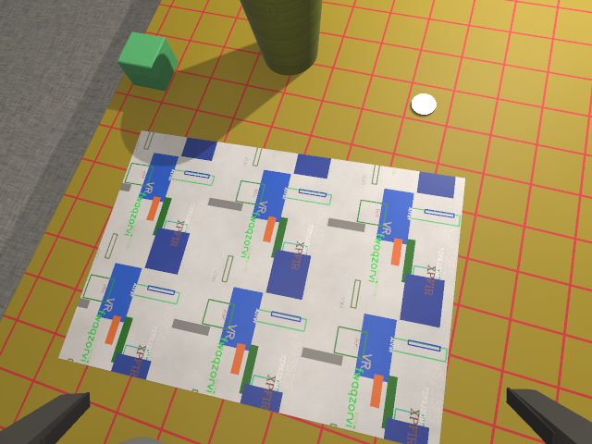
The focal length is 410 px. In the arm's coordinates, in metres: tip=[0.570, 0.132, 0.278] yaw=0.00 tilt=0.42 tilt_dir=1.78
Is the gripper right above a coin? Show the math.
Coin: at (423, 104)
Going straight down, the gripper lands at: (323, 373)
Gap right in the picture ≈ 0.096 m
Gap up in the picture ≈ 0.226 m
Picture right, in the arm's axes = (cos(yaw), sin(yaw)) = (cos(0.00), sin(0.00)) = (1.000, 0.000)
Picture up, in the arm's axes = (-sin(yaw), cos(yaw)) = (0.000, 1.000)
Move = gap right · picture right + gap up · picture up = 0.096 · (1.000, 0.000) + 0.226 · (0.000, 1.000) = (0.096, 0.226) m
Goal = tip + move = (0.570, 0.132) + (0.096, 0.226) = (0.666, 0.358) m
Distance to move = √(0.096² + 0.226²) = 0.246 m
Lined up (within 0.02 m)? 0.246 ≥ 0.02, so no
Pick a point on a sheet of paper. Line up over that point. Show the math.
Sheet of paper: at (278, 284)
Going straight down, the gripper lands at: (323, 373)
Gap right in the picture ≈ -0.034 m
Gap up in the picture ≈ 0.068 m
Picture right, in the arm's axes = (cos(yaw), sin(yaw)) = (cos(0.00), sin(0.00)) = (1.000, 0.000)
Picture up, in the arm's axes = (-sin(yaw), cos(yaw)) = (0.000, 1.000)
Move = gap right · picture right + gap up · picture up = -0.034 · (1.000, 0.000) + 0.068 · (0.000, 1.000) = (-0.034, 0.068) m
Goal = tip + move = (0.570, 0.132) + (-0.034, 0.068) = (0.536, 0.200) m
Distance to move = √((-0.034)² + 0.068²) = 0.076 m
Lined up already (within 0.02 m)? 0.076 ≥ 0.02, so no
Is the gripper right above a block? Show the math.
Block: at (148, 61)
Going straight down, the gripper lands at: (323, 373)
Gap right in the picture ≈ -0.150 m
Gap up in the picture ≈ 0.268 m
Picture right, in the arm's axes = (cos(yaw), sin(yaw)) = (cos(0.00), sin(0.00)) = (1.000, 0.000)
Picture up, in the arm's axes = (-sin(yaw), cos(yaw)) = (0.000, 1.000)
Move = gap right · picture right + gap up · picture up = -0.150 · (1.000, 0.000) + 0.268 · (0.000, 1.000) = (-0.150, 0.268) m
Goal = tip + move = (0.570, 0.132) + (-0.150, 0.268) = (0.420, 0.400) m
Distance to move = √((-0.150)² + 0.268²) = 0.307 m
Lined up (within 0.02 m)? 0.307 ≥ 0.02, so no
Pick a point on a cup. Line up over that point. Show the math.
Cup: at (286, 32)
Going straight down, the gripper lands at: (323, 373)
Gap right in the picture ≈ -0.021 m
Gap up in the picture ≈ 0.263 m
Picture right, in the arm's axes = (cos(yaw), sin(yaw)) = (cos(0.00), sin(0.00)) = (1.000, 0.000)
Picture up, in the arm's axes = (-sin(yaw), cos(yaw)) = (0.000, 1.000)
Move = gap right · picture right + gap up · picture up = -0.021 · (1.000, 0.000) + 0.263 · (0.000, 1.000) = (-0.021, 0.263) m
Goal = tip + move = (0.570, 0.132) + (-0.021, 0.263) = (0.549, 0.395) m
Distance to move = √((-0.021)² + 0.263²) = 0.264 m
Lined up already (within 0.02 m)? 0.264 ≥ 0.02, so no
